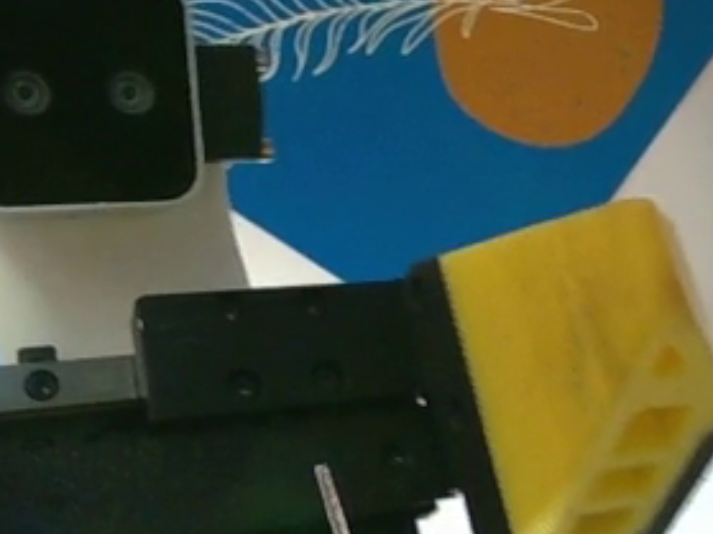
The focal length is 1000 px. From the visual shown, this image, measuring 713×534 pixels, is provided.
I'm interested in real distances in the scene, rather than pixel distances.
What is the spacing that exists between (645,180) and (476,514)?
589 mm

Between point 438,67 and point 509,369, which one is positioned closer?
point 509,369

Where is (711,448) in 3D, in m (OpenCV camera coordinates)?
(0.052, 0.027, 0.143)

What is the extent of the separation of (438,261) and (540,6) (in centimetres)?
55.2

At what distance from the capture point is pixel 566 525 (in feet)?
0.47

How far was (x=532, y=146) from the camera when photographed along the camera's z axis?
2.330 ft

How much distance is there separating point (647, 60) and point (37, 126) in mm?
588

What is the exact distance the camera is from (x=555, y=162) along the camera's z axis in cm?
71.3

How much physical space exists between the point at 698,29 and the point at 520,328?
2.004 feet

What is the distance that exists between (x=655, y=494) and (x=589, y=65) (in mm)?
591

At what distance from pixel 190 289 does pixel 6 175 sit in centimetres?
3.9

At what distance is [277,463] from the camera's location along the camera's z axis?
0.573 feet

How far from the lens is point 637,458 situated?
0.449ft

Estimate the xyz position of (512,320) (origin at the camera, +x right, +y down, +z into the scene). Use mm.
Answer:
(24, 8, 153)

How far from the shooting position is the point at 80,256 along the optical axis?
191mm

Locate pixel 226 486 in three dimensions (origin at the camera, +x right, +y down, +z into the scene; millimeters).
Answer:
(-22, 38, 170)

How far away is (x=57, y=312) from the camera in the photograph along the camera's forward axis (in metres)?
0.19

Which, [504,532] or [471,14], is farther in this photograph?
[471,14]

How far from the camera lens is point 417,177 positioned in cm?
71.4

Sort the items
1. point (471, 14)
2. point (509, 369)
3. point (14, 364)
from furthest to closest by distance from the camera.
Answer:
point (471, 14) > point (14, 364) > point (509, 369)

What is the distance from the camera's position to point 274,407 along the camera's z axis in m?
0.18

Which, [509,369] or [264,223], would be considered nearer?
[509,369]

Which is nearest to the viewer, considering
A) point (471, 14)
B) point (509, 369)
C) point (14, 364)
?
point (509, 369)
